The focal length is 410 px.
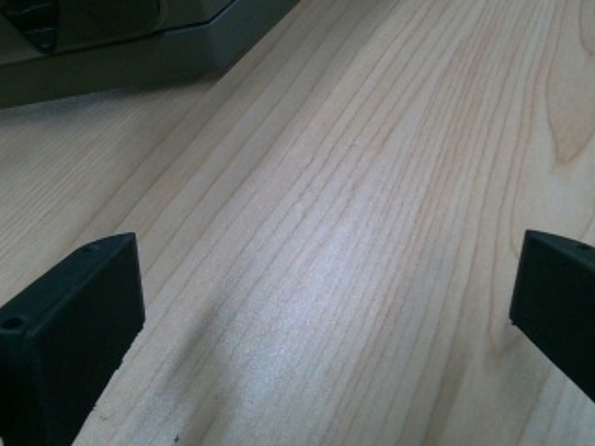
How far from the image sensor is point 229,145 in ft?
0.38

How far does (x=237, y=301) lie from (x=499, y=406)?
0.06 metres

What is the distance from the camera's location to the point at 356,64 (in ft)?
0.42

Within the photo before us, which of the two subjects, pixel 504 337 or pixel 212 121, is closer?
pixel 504 337

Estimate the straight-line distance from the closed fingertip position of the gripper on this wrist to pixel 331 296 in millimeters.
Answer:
24

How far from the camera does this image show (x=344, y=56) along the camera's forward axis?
0.13 metres

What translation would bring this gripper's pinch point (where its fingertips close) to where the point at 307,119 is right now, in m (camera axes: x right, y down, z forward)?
(-0.002, -0.038, 0.005)

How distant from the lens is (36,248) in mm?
102

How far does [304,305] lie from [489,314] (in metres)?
0.04

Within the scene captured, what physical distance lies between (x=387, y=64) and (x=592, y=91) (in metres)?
0.06

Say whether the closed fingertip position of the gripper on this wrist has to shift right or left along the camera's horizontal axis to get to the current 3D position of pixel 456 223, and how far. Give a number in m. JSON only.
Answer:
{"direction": "right", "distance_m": 0.033}

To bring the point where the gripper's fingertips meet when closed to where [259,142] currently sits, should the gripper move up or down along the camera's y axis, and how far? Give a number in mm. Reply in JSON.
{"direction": "up", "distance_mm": 31}

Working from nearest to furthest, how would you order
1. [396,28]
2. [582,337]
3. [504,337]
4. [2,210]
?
[582,337], [504,337], [2,210], [396,28]

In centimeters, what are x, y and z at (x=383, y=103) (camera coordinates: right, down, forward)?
(2.5, -3.5, 12.0)

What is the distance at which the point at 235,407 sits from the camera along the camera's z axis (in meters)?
0.08

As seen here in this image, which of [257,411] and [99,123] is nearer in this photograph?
[257,411]

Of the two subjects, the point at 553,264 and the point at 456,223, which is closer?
the point at 553,264

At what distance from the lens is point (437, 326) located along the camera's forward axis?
0.09m

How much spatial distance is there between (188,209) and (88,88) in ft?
0.16

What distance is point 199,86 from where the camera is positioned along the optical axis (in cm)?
13.0

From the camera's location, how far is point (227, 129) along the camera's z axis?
0.12 metres

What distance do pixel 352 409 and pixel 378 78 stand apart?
9.4 centimetres

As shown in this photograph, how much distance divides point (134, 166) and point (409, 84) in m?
0.09

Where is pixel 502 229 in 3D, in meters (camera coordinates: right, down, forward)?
(0.049, 0.002, 0.098)

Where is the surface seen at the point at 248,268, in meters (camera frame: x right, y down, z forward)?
(-0.012, 0.011, 0.096)

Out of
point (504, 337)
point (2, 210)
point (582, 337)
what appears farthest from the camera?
point (2, 210)

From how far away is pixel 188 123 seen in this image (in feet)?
0.40
